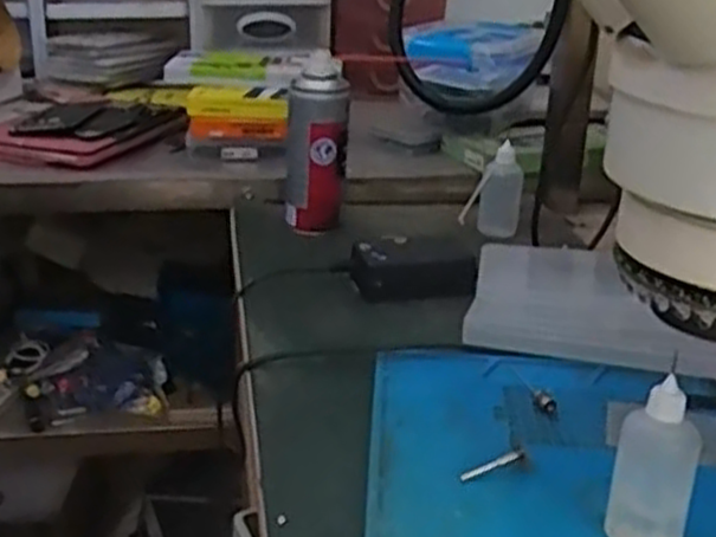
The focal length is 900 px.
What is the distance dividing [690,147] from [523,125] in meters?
0.619

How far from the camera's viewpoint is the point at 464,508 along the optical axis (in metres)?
0.446

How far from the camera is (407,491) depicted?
1.492 ft

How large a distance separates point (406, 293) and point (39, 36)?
597mm

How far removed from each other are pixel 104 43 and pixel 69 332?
331mm

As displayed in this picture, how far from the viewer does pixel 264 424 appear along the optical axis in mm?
505

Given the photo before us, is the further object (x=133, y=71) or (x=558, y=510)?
(x=133, y=71)

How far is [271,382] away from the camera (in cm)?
54.9

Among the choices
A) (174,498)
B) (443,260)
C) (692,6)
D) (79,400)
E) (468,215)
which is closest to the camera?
(692,6)

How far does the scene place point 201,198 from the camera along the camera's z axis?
797 millimetres

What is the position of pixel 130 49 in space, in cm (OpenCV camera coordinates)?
(-26.3, -25.4, 103.1)

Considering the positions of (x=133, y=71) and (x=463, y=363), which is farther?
(x=133, y=71)

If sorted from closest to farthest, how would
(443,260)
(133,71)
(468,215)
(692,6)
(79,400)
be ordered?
1. (692,6)
2. (443,260)
3. (468,215)
4. (79,400)
5. (133,71)

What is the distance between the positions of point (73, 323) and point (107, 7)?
14.34 inches

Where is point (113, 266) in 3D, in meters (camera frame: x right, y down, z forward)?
(-0.307, -0.002, 1.117)

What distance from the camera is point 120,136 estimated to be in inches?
32.95

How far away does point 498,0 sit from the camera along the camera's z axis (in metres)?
1.070

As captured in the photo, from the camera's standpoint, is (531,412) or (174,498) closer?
(531,412)

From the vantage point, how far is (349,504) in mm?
440

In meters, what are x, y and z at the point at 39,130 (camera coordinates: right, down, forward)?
(-0.288, -0.125, 0.805)

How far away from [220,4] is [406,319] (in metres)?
0.500

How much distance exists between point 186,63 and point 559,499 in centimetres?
58.3

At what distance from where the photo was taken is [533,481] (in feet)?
1.527
